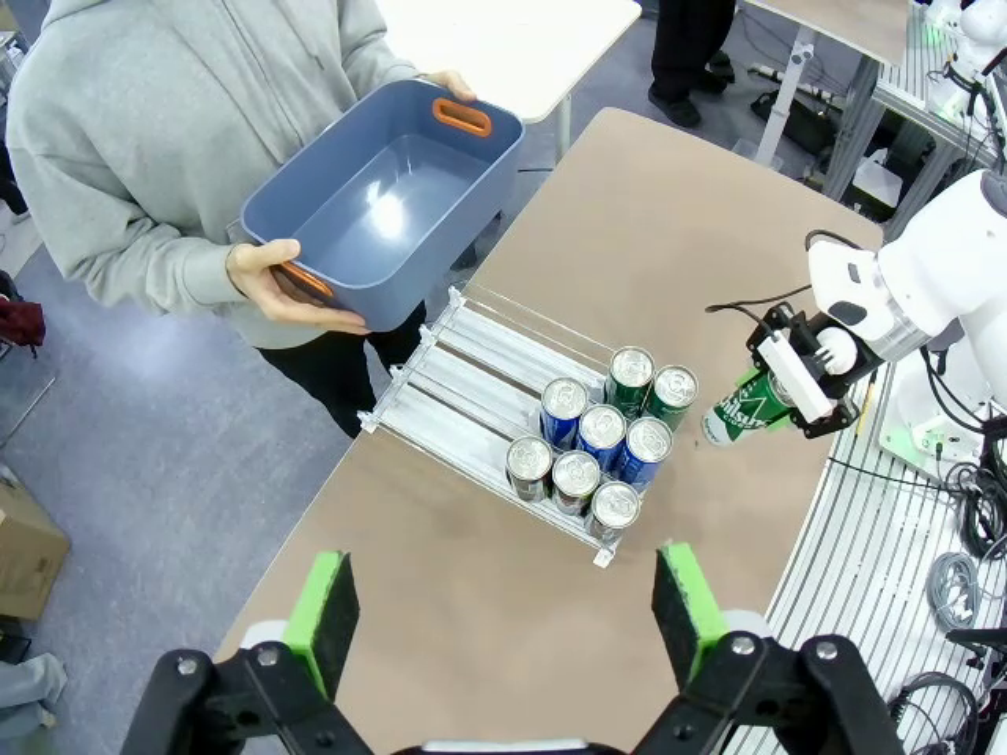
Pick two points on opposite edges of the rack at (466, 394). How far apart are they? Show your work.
Physical size ≈ 25.7 cm
Edge pixels: (485, 489), (576, 334)
Size in the image = √((576 - 485)² + (489 - 334)²) = 180 px
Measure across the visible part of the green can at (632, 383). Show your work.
Physical size ≈ 5.0 cm
Edge pixels: (607, 376), (649, 388)
Size in the image = √((649 - 607)² + (388 - 376)²) = 44 px
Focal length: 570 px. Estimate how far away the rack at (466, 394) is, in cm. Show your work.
Depth = focal length × physical size / size in the image = 570 × 25.7 / 180 = 81.4 cm
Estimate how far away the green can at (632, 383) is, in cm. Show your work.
Depth = focal length × physical size / size in the image = 570 × 5.0 / 44 = 64.8 cm
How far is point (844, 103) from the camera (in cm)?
225.0
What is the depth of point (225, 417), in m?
1.773
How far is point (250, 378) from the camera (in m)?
1.831
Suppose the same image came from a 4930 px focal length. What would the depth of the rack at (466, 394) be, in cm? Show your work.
Depth = focal length × physical size / size in the image = 4930 × 25.7 / 180 = 703.9 cm
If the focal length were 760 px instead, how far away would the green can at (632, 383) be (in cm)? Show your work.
Depth = focal length × physical size / size in the image = 760 × 5.0 / 44 = 86.4 cm
